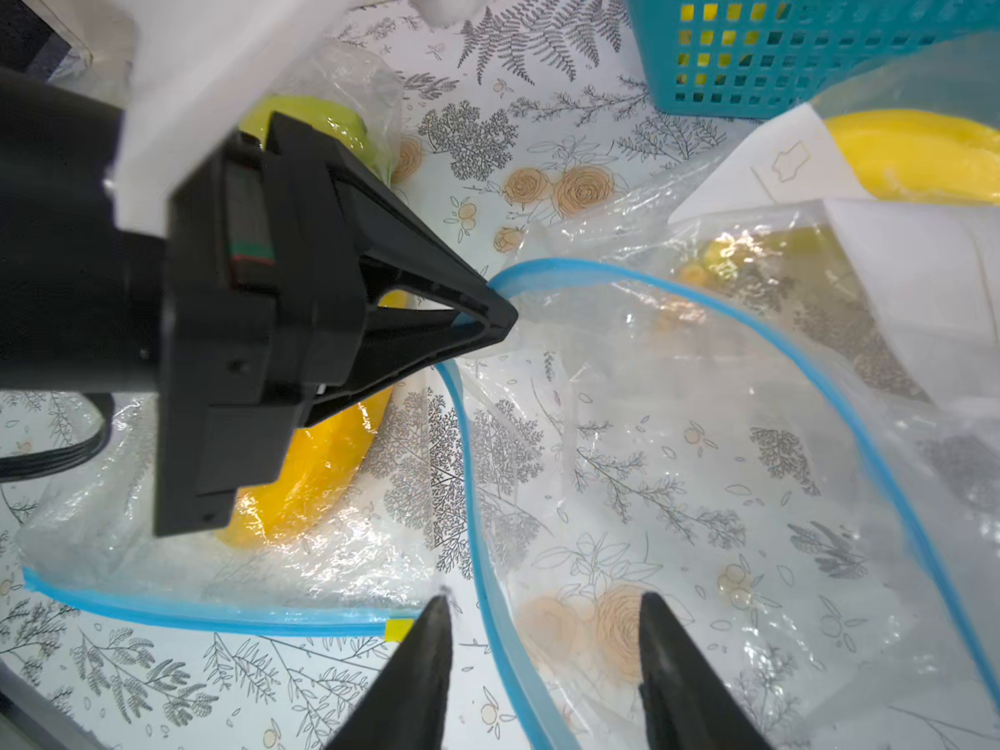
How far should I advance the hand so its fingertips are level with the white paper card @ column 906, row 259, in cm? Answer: Something like 5 centimetres.
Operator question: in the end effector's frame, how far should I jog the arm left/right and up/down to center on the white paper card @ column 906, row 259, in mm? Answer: Move the gripper 95 millimetres to the right and 65 millimetres up.
